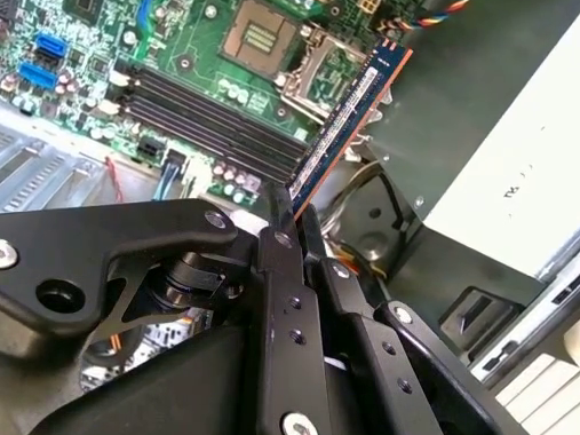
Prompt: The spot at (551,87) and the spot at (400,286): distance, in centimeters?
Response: About 21.9 cm.

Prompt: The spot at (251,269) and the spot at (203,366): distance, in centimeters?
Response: About 3.7 cm.

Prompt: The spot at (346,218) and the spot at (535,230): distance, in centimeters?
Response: About 17.4 cm.

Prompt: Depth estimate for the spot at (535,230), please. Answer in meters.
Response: About 0.229 m.

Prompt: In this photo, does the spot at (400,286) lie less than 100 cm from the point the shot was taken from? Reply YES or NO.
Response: YES

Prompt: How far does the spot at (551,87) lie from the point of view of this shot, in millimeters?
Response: Approximately 193 mm.

